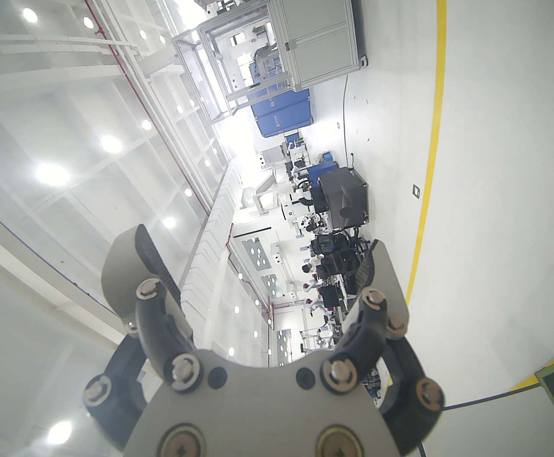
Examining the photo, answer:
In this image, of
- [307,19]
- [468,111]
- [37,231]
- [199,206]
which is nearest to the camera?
[468,111]

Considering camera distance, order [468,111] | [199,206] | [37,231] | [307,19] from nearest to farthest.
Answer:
[468,111] < [307,19] < [37,231] < [199,206]

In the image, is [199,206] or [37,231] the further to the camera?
[199,206]

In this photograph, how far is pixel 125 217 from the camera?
12.980 ft

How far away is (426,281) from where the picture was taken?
1.772 m

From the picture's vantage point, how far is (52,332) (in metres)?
2.599

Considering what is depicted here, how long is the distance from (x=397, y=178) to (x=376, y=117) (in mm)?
671

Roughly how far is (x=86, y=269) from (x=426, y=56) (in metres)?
4.550

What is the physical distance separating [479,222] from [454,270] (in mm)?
487

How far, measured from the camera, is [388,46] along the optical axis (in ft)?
4.721

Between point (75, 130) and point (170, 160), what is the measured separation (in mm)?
2249

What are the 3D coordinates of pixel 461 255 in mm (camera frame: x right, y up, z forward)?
(1237, -153, 1243)

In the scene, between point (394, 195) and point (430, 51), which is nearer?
point (430, 51)

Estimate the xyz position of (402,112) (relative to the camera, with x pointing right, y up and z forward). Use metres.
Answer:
(1.078, 0.930, 1.567)

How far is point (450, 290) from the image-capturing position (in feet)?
4.694

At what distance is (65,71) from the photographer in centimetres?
287.8

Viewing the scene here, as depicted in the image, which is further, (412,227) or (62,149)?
(62,149)

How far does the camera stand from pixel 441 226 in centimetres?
140.5

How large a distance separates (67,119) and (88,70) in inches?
39.91

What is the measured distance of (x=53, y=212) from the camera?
2778 millimetres

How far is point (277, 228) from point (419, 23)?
22.145 feet

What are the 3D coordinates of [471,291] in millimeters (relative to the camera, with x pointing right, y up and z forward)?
(1256, -370, 1183)

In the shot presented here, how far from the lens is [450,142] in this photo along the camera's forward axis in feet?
3.678
